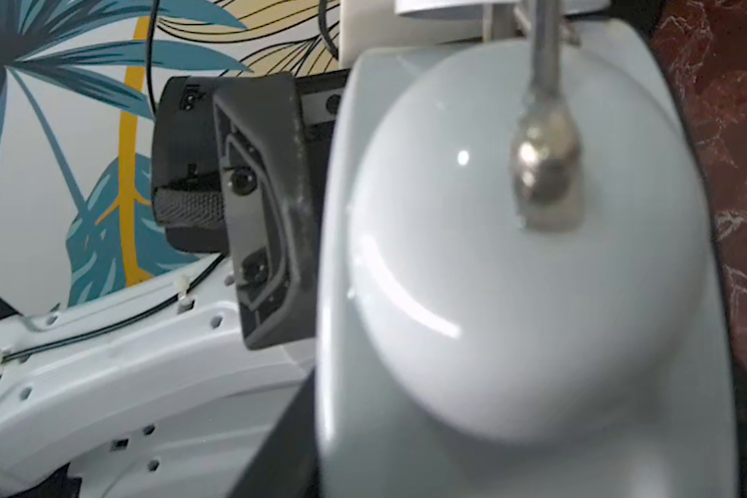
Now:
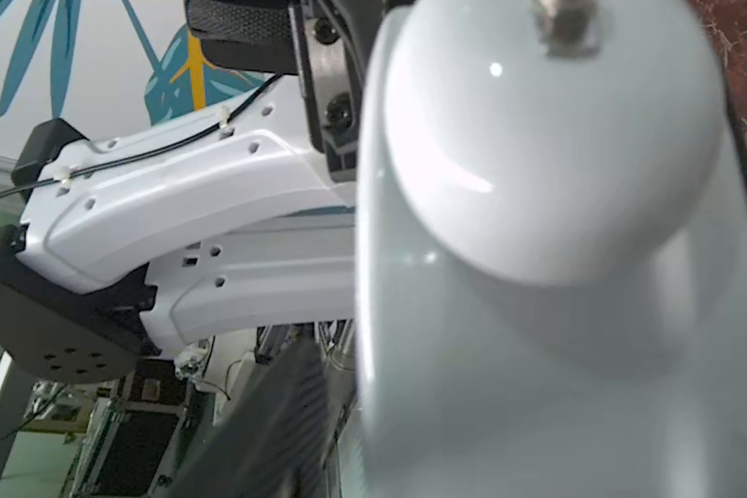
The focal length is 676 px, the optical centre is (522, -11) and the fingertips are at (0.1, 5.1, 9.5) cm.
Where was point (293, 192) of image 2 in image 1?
[254, 368]
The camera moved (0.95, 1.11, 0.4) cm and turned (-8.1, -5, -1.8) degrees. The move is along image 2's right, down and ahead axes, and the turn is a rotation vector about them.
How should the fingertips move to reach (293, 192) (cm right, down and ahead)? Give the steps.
Same point in image 1: (254, 368)
Lens distortion: small, but non-square pixels can throw off triangulation
Estimated depth ≈ 33.0 cm
Right of the camera ≈ -11.2 cm
Down from the camera ≈ 9.3 cm
Offset = (right, down, depth) − fingertips = (-11.2, 9.3, 33.0) − (0.1, 5.1, 9.5) = (-11.3, 4.2, 23.5) cm
Between the fingers? no
